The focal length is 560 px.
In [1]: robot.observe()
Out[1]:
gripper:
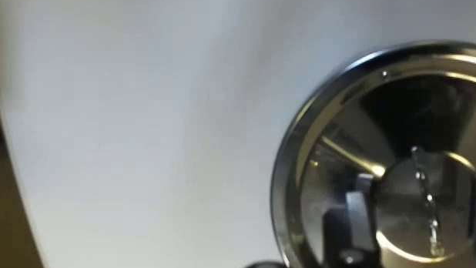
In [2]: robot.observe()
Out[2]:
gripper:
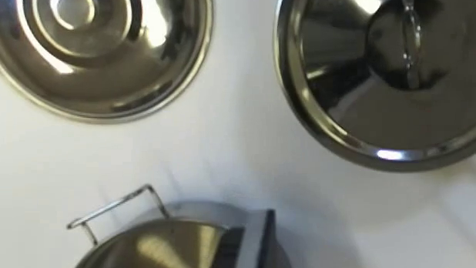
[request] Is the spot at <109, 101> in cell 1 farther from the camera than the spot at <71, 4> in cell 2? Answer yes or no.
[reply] No
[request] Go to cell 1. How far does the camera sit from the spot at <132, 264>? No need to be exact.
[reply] 8 in
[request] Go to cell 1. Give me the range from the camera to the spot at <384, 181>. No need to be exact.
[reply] 7 in
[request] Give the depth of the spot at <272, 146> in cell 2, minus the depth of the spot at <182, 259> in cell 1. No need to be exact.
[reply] 2 in
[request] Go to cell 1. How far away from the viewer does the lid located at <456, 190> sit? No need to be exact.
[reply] 7 in
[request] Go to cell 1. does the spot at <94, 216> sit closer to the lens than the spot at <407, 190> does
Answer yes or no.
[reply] No
